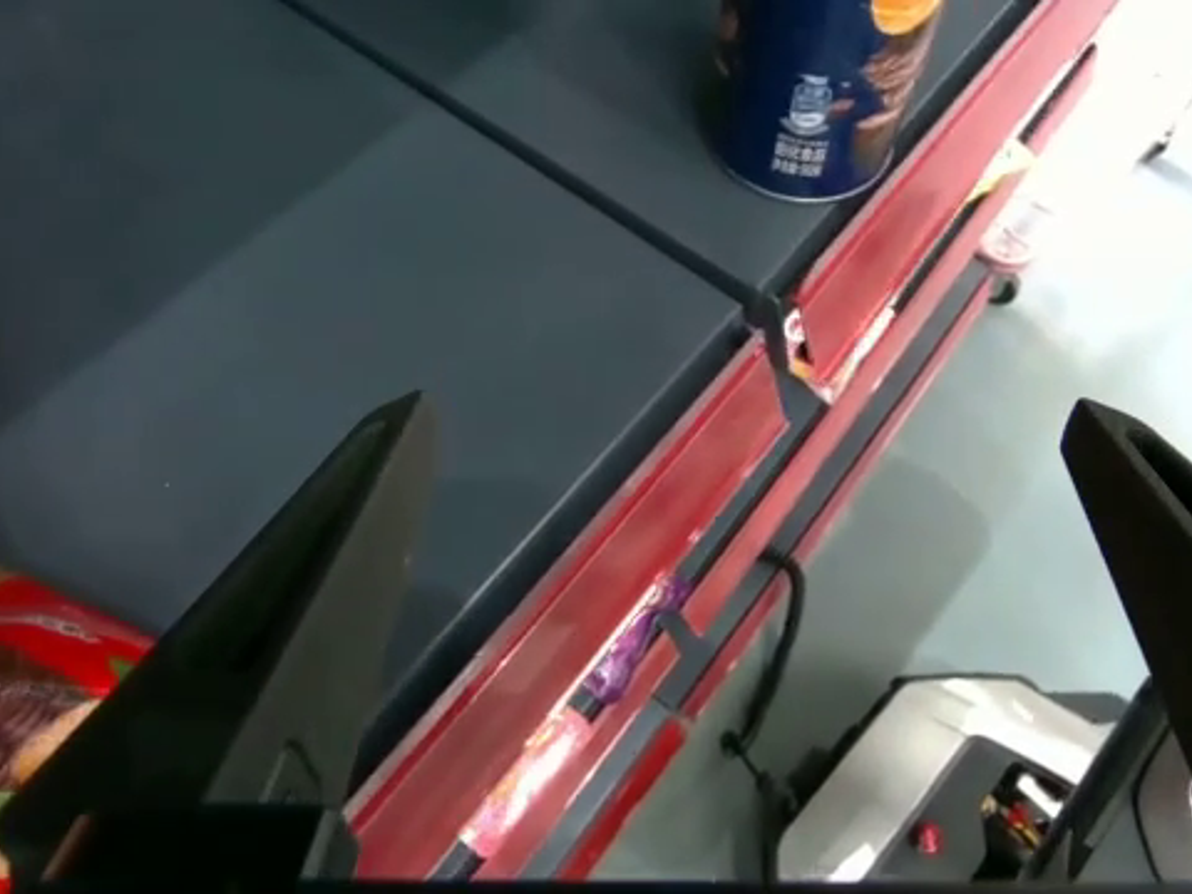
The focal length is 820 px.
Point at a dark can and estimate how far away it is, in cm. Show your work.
Position in the image: (820, 58)
Edge pixels: (723, 100), (910, 100)
Apparent size = 910 - 723 = 187 px
True size ≈ 5.9 cm
Depth = focal length · true size / apparent size = 820 · 5.9 / 187 = 25.9 cm
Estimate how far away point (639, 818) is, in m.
1.026
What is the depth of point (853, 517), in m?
1.245
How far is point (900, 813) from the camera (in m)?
0.896
